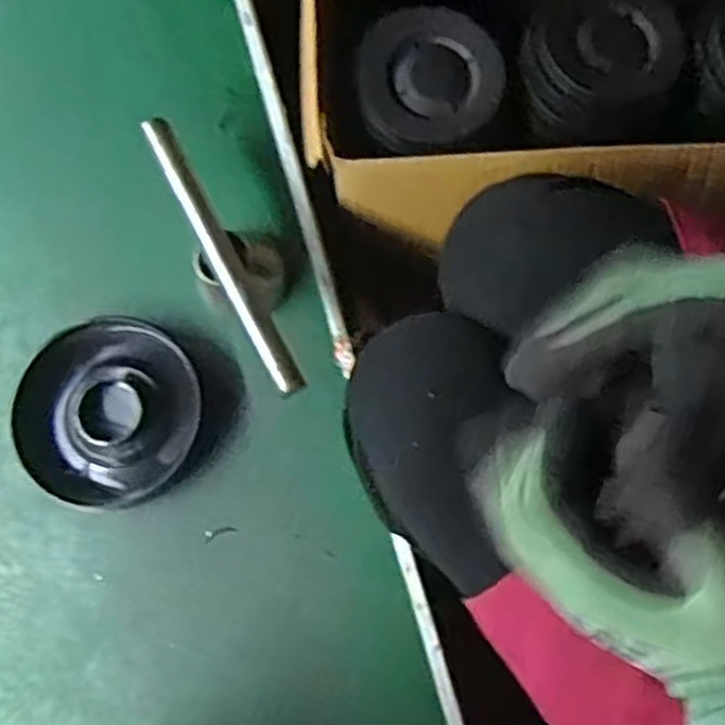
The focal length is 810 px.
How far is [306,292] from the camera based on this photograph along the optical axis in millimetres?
576

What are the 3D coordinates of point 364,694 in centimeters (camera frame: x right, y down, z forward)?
(0.4, 21.3, 55.0)

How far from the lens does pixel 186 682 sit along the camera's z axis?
0.56 meters

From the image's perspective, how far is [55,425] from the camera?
1.856 ft

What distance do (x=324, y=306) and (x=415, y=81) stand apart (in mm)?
186

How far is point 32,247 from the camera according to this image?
1.983 ft

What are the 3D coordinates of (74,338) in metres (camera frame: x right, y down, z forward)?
(-0.188, -0.018, 0.569)

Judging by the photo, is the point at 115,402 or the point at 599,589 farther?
the point at 115,402

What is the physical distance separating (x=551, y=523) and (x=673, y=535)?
5.5 centimetres

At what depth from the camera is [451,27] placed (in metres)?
0.60

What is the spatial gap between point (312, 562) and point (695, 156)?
15.25 inches

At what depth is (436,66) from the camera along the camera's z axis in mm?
602

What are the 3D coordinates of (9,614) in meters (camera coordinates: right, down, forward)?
(-0.225, 0.160, 0.577)

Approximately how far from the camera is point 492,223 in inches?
18.01

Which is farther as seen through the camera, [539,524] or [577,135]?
[577,135]

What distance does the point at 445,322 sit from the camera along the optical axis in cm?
48.9

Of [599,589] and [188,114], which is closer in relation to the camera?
[599,589]

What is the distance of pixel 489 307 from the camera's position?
46.3cm

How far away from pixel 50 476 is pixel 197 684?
6.44 inches

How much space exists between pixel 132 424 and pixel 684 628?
0.38 meters

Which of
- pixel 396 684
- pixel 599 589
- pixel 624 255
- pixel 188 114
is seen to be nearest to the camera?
pixel 599 589

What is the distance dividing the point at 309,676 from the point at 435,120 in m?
0.40

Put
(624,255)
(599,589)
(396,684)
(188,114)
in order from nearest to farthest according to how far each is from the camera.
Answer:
(599,589), (624,255), (396,684), (188,114)
